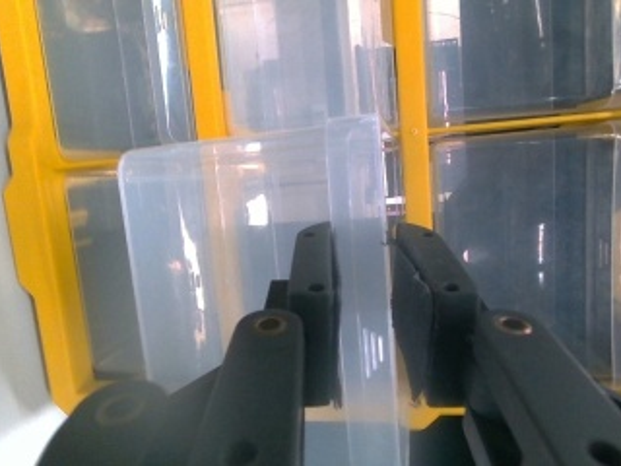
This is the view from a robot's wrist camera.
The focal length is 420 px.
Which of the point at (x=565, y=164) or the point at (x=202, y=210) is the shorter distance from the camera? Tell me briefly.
Going with the point at (x=202, y=210).

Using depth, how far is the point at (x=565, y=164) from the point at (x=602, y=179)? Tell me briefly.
Estimated: 1.6 cm.

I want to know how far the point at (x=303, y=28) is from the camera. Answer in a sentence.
It's roughly 19.0 cm from the lens.

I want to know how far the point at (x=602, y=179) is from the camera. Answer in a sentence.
The point at (x=602, y=179) sits about 17.4 cm away.

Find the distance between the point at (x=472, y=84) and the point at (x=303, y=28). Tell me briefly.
7.9 cm or so.

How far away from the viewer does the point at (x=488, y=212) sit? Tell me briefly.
Close to 19.0 cm.

